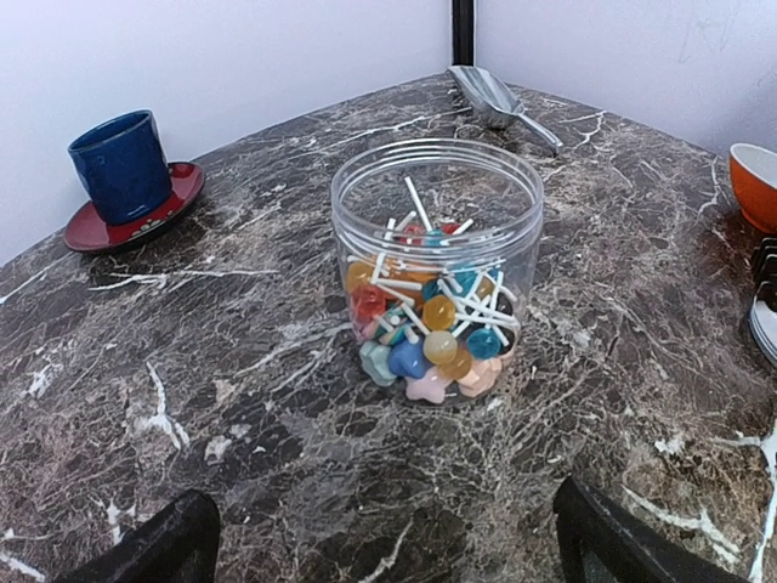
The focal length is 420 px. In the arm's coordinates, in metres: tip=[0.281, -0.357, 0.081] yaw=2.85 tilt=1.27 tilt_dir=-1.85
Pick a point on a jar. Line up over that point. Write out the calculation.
Jar: pixel (406, 249)
Spot straight below the gripper: (397, 568)
Error right in the image ≈ 0.008 m
Error up in the image ≈ 0.087 m
Image right, in the arm's axes = (cos(yaw), sin(yaw)) = (cos(2.85), sin(2.85)) = (-0.958, 0.287)
Image up, in the arm's axes = (-sin(yaw), cos(yaw)) = (-0.287, -0.958)
Move = error right × image right + error up × image up = 0.008 × (-0.958, 0.287) + 0.087 × (-0.287, -0.958) = (-0.033, -0.081) m
Goal = tip + move = (0.281, -0.357) + (-0.033, -0.081) = (0.248, -0.438) m
Length of the move = √((-0.033)² + (-0.081)²) = 0.087 m
Lined up before the move (within 0.02 m)? 0.087 ≥ 0.02, so no
